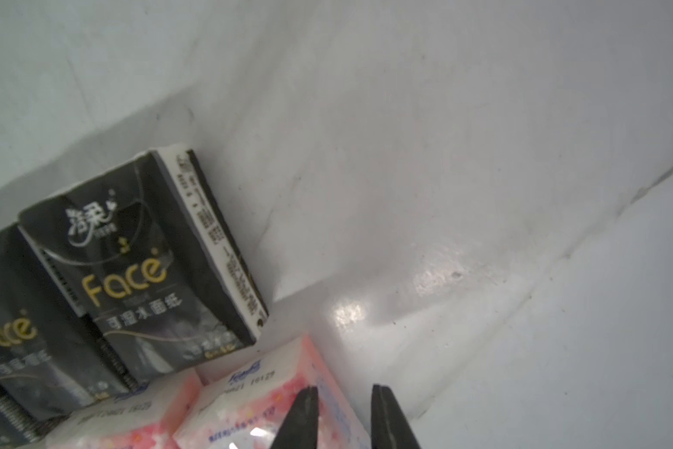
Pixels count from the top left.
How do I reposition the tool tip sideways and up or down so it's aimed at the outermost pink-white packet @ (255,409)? left by 30 mm, down by 1 mm
